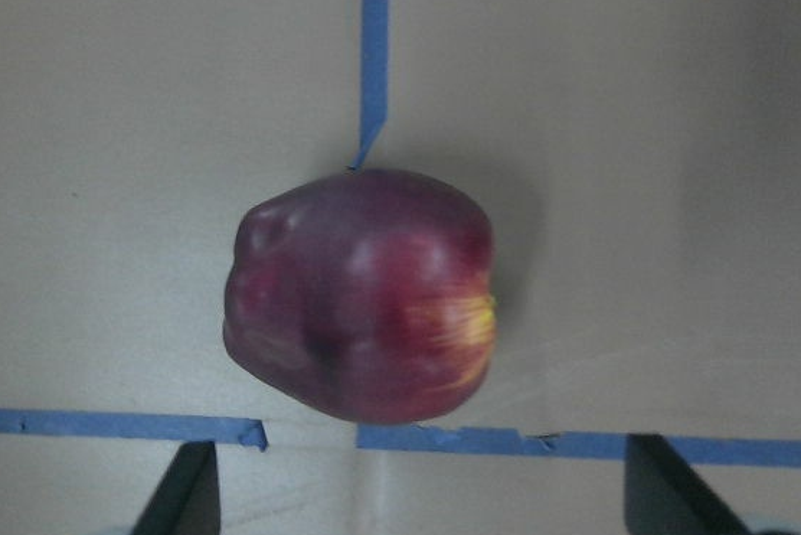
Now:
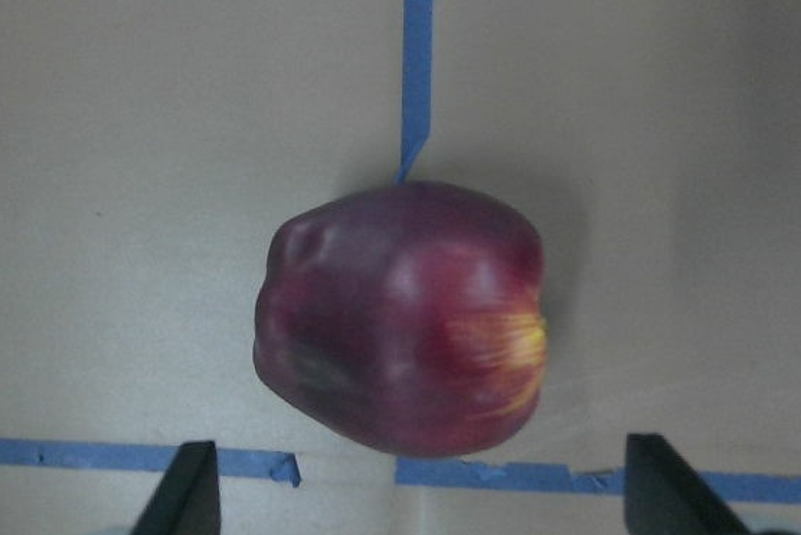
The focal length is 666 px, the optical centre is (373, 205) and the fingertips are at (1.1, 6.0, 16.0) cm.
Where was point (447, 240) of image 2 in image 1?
[403, 229]
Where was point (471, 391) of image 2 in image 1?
[427, 368]
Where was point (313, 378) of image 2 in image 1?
[279, 356]
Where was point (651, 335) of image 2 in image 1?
[598, 308]
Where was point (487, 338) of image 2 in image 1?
[441, 320]
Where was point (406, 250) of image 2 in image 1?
[366, 239]
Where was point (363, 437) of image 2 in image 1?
[327, 409]
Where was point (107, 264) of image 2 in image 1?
[83, 242]
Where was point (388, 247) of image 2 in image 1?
[349, 236]
